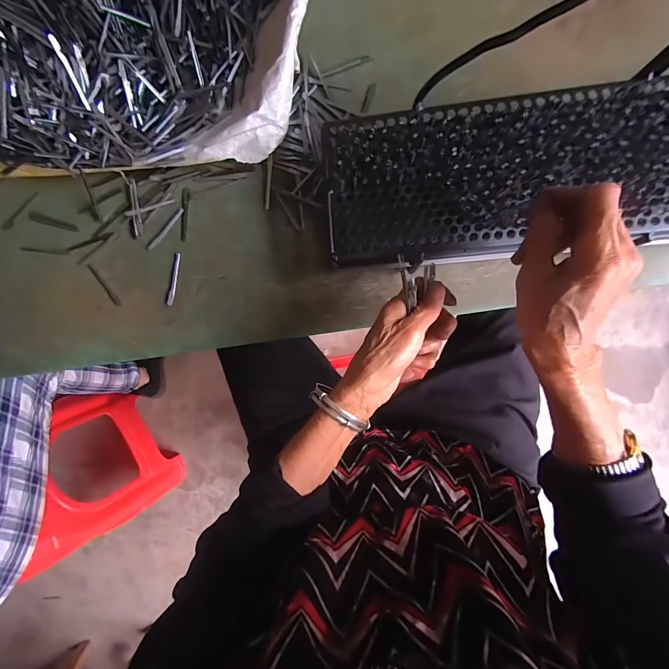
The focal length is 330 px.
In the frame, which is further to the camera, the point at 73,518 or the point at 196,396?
the point at 196,396

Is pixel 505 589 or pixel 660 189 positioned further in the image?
pixel 660 189

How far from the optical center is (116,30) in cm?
37.6

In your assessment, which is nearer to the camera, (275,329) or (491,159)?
(491,159)

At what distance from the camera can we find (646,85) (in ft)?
1.114

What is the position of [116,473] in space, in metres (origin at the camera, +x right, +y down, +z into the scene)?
(-0.831, 0.534, 1.183)

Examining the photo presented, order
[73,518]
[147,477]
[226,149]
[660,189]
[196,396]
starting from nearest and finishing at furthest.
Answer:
[660,189] < [226,149] < [73,518] < [147,477] < [196,396]

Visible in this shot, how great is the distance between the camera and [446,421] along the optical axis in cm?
46.3

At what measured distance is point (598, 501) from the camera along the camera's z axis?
28.4 centimetres

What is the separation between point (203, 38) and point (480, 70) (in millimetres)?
332

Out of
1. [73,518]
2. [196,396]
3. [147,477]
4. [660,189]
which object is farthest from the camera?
[196,396]

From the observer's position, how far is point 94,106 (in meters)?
0.391

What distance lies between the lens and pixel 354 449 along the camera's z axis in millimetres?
393

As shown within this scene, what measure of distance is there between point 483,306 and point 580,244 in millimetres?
182

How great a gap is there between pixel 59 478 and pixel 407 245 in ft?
4.210

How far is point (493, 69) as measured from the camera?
43.5cm

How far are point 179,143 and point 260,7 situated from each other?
0.180 m

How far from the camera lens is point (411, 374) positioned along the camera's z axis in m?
0.540

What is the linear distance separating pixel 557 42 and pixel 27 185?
0.683 metres

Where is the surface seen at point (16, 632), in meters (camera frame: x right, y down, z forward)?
(-1.193, 1.121, 1.108)

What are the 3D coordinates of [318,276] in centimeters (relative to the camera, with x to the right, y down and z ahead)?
(-2.3, -7.1, 42.8)

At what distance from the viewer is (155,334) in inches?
17.12

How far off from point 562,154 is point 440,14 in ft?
0.787
